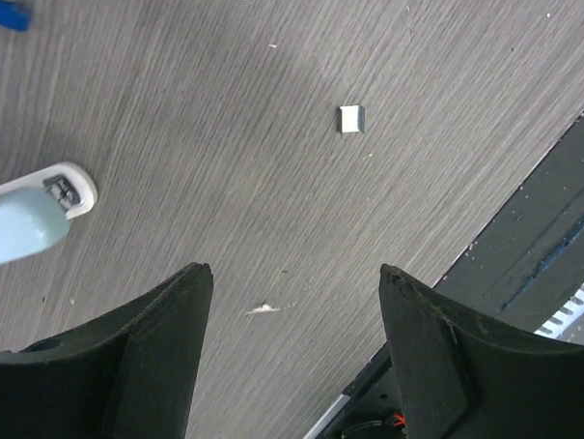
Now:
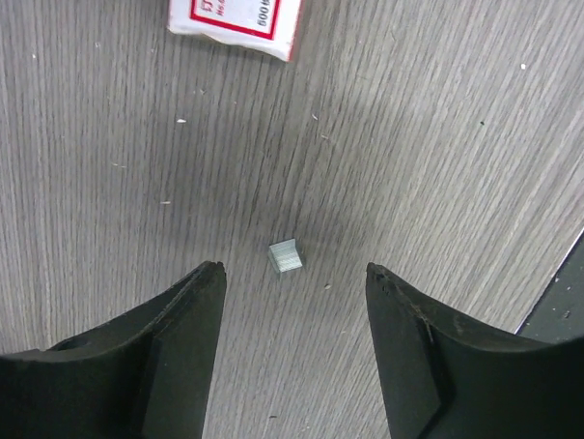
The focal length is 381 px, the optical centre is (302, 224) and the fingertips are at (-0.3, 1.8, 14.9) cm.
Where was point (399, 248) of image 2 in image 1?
[429, 134]
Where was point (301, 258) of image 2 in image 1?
[360, 125]
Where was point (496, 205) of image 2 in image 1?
[502, 116]
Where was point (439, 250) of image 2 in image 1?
[455, 143]
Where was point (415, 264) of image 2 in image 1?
[436, 150]
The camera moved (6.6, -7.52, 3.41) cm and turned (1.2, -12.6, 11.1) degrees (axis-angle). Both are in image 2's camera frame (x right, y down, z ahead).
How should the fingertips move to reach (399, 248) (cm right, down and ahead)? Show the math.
Same point in image 1: (429, 134)
Lens distortion: small
With the camera's turn undone = (429, 134) rotated by (-1.2, 12.6, -11.1) degrees = (508, 100)
Disparity in y = 100 - 248 = -148 px
Pixels from centre = 100 - 224 = -124 px
Depth = (focal length * move down - pixels from centre * move ahead) / disparity = (381 * (-7.52) - (-124) * 3.41) / (-148) = (-2865.12 - (-422.84)) / (-148) = -2442.28 / (-148) = 16.5 cm
Right of the camera = (x - centre x) * depth / focal length = (399 - 302) * 16.5 / 381 = 4.2 cm
Down from the camera = (y - centre y) * depth / focal length = (248 - 224) * 16.5 / 381 = 1.0 cm
Offset = (right, down, depth) - fingertips = (4.2, 1.0, 16.5) - (-0.3, 1.8, 14.9) = (4.5, -0.8, 1.6) cm
Between the fingers? no
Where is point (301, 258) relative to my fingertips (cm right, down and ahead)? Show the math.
Same point in image 1: (360, 125)
Lens distortion: small
With the camera's turn undone = (360, 125) rotated by (-1.2, 12.6, -11.1) degrees = (428, 110)
Disparity in y = 110 - 258 = -148 px
Pixels from centre = 110 - 224 = -114 px
Depth = (focal length * move down - pixels from centre * move ahead) / disparity = (381 * (-7.52) - (-114) * 3.41) / (-148) = (-2865.12 - (-388.74)) / (-148) = -2476.38 / (-148) = 16.7 cm
Right of the camera = (x - centre x) * depth / focal length = (301 - 302) * 16.7 / 381 = 0.0 cm
Down from the camera = (y - centre y) * depth / focal length = (258 - 224) * 16.7 / 381 = 1.5 cm
Offset = (right, down, depth) - fingertips = (0.0, 1.5, 16.7) - (-0.3, 1.8, 14.9) = (0.3, -0.3, 1.8) cm
Between the fingers? maybe
